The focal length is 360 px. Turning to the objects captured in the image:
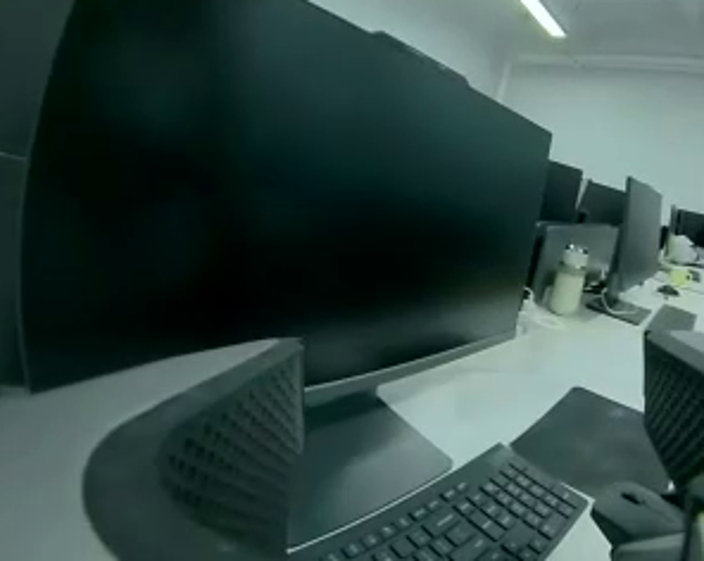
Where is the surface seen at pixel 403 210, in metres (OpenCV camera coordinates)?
(0.045, -0.063, 0.332)

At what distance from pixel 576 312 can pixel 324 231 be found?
0.976 meters

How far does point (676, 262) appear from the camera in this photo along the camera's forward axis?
2003 mm

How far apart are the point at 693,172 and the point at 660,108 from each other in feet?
2.833

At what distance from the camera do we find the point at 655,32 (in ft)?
7.649

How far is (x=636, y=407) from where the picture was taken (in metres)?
0.516

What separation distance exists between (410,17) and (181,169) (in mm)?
3947

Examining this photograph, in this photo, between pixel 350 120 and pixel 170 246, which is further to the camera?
pixel 350 120

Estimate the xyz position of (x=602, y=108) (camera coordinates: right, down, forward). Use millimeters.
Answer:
(2865, -1931, 3142)

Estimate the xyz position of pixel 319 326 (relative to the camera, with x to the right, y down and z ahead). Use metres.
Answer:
(-0.027, 0.039, 0.325)

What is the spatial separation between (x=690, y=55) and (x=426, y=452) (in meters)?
4.377

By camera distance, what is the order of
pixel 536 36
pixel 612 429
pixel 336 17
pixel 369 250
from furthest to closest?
pixel 536 36 → pixel 612 429 → pixel 369 250 → pixel 336 17

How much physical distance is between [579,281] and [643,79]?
383.1cm

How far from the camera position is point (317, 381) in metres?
0.342

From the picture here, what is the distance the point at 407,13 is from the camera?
10.111ft

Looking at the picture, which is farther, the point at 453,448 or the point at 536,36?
the point at 536,36

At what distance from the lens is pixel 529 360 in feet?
2.223

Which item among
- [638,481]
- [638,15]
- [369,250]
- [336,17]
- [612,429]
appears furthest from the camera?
[638,15]

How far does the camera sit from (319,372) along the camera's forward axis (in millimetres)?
341

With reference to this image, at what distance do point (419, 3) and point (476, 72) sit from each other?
1.251 meters

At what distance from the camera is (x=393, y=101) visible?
0.941 ft

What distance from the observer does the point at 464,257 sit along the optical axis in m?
0.402
